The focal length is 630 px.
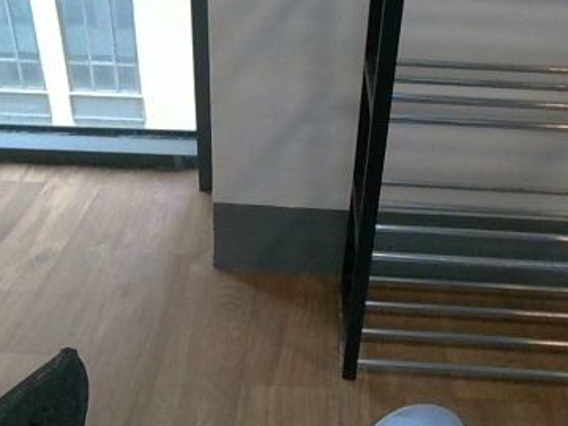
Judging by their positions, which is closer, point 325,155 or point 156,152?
point 325,155

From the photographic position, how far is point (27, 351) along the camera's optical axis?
817 millimetres

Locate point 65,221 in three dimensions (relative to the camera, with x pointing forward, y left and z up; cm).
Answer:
(113.3, 39.4, -1.6)

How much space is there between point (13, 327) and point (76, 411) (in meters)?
0.85

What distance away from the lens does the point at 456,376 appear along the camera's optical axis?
0.78 m

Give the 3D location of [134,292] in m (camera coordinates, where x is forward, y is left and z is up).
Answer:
(0.931, 0.221, -0.119)

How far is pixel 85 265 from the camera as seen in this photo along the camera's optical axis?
1.00 m

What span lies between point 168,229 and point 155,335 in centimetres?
29.2

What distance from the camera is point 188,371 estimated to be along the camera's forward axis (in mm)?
785

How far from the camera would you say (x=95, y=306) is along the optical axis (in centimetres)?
90.0

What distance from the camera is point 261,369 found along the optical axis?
78.8 cm

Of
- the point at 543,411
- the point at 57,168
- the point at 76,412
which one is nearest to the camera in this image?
the point at 76,412

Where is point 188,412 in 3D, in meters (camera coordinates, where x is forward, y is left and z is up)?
(0.728, 0.112, -0.234)

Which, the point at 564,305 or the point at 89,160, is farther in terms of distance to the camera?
the point at 89,160

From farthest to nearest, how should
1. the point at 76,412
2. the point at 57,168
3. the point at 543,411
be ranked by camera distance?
the point at 57,168 → the point at 543,411 → the point at 76,412

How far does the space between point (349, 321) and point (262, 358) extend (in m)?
0.14

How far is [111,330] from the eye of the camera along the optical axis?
851 mm

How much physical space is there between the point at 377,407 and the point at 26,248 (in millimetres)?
653

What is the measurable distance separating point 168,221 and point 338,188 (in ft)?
1.21

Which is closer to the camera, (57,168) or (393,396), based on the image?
(393,396)

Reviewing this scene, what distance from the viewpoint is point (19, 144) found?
1.40 m

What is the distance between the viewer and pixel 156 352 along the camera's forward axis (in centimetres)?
81.3

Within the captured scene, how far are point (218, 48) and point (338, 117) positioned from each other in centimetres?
17.7
